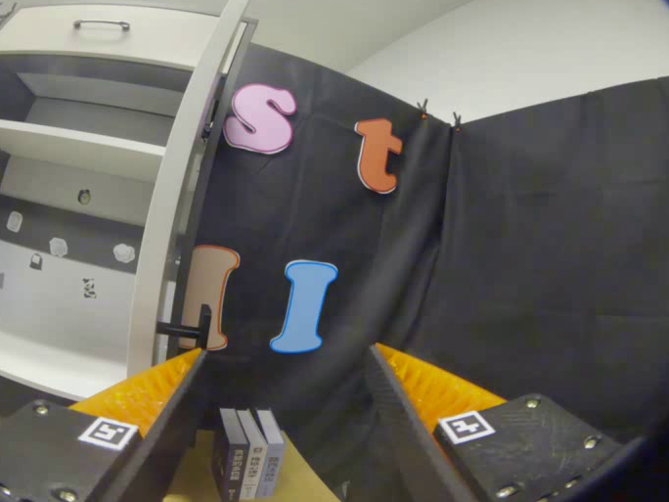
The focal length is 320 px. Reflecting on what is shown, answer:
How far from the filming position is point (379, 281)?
34.90 inches

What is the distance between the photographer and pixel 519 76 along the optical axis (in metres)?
0.780

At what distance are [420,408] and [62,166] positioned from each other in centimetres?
78.4

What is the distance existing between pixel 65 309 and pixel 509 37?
1.733m

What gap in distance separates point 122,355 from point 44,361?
0.206 metres

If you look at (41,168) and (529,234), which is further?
(529,234)

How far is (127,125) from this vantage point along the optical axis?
51.5cm

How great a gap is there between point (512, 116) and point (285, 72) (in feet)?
2.303

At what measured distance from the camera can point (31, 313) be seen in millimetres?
464

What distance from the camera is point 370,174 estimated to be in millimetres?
846

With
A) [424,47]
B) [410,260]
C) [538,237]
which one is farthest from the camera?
[424,47]

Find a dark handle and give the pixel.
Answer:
(204, 326)

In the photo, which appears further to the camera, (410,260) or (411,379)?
(410,260)

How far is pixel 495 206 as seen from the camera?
2.595 ft

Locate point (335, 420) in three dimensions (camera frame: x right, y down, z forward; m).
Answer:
(0.030, 0.655, 0.925)

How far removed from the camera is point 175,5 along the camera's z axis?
32.0 cm

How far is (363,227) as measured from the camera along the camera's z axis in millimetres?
859

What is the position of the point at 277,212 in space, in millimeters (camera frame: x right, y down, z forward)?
(-143, -109, 769)
